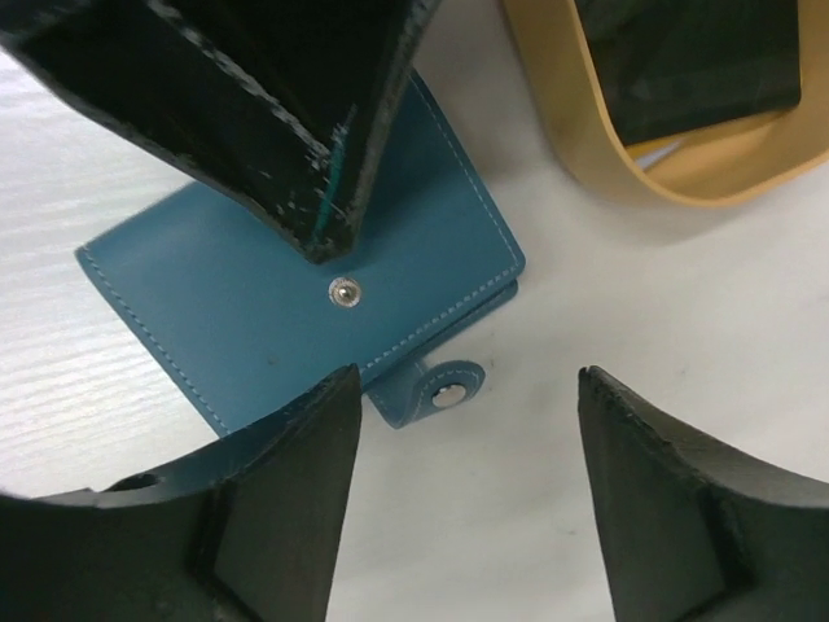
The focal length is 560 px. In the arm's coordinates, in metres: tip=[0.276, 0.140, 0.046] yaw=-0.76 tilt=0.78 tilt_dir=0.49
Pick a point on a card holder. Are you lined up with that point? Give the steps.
Card holder: at (249, 320)
Spot straight below the gripper: (456, 366)
Error right in the picture ≈ -0.056 m
Error up in the picture ≈ 0.014 m
Picture right, in the arm's axes = (cos(yaw), sin(yaw)) = (cos(-0.76), sin(-0.76)) = (0.725, -0.689)
Picture up, in the arm's axes = (-sin(yaw), cos(yaw)) = (0.689, 0.725)
Move = error right · picture right + error up · picture up = -0.056 · (0.725, -0.689) + 0.014 · (0.689, 0.725) = (-0.031, 0.049) m
Goal = tip + move = (0.276, 0.140) + (-0.031, 0.049) = (0.245, 0.189) m
Length of the move = √((-0.031)² + 0.049²) = 0.058 m
Lined up (within 0.02 m)? 0.058 ≥ 0.02, so no
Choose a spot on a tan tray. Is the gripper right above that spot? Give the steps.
Tan tray: at (733, 158)
Spot straight below the gripper: (456, 366)
Error right in the picture ≈ 0.106 m
Error up in the picture ≈ 0.063 m
Picture right, in the arm's axes = (cos(yaw), sin(yaw)) = (cos(-0.76), sin(-0.76)) = (0.725, -0.689)
Picture up, in the arm's axes = (-sin(yaw), cos(yaw)) = (0.689, 0.725)
Move = error right · picture right + error up · picture up = 0.106 · (0.725, -0.689) + 0.063 · (0.689, 0.725) = (0.120, -0.027) m
Goal = tip + move = (0.276, 0.140) + (0.120, -0.027) = (0.396, 0.113) m
Length of the move = √(0.120² + (-0.027)²) = 0.123 m
Lined up (within 0.02 m)? 0.123 ≥ 0.02, so no
